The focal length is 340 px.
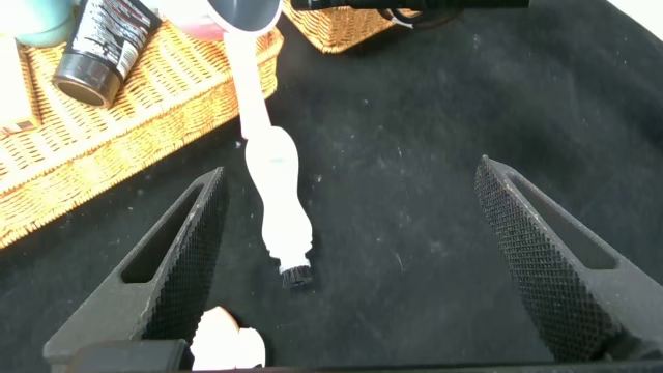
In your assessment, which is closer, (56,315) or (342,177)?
(56,315)

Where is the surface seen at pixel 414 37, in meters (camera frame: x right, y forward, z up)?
(0.127, 0.470, 0.208)

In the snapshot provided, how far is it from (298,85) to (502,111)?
0.271 metres

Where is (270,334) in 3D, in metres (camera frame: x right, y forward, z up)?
(-0.045, 0.277, -0.124)

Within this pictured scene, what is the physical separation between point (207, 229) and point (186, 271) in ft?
0.059

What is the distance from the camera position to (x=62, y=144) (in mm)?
299

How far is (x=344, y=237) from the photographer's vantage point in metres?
0.322

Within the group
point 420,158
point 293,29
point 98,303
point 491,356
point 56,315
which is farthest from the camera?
point 293,29

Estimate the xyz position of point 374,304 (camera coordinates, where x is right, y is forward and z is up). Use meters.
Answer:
(0.044, 0.300, -0.107)

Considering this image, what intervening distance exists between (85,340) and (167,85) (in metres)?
0.336

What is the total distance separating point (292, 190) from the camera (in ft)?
1.011

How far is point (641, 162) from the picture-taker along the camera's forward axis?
1.443 ft

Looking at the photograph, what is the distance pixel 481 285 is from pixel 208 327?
25.2cm

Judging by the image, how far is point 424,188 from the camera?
1.191ft

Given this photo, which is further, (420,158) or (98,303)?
(420,158)

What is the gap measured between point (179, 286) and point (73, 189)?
0.260 m

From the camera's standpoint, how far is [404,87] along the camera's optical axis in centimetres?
42.4

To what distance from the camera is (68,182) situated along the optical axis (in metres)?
0.267

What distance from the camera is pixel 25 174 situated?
23.3cm

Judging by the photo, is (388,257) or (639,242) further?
(639,242)

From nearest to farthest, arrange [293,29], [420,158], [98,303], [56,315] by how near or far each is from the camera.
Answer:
[98,303]
[56,315]
[420,158]
[293,29]

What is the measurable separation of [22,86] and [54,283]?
0.174m

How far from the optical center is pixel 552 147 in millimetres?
424
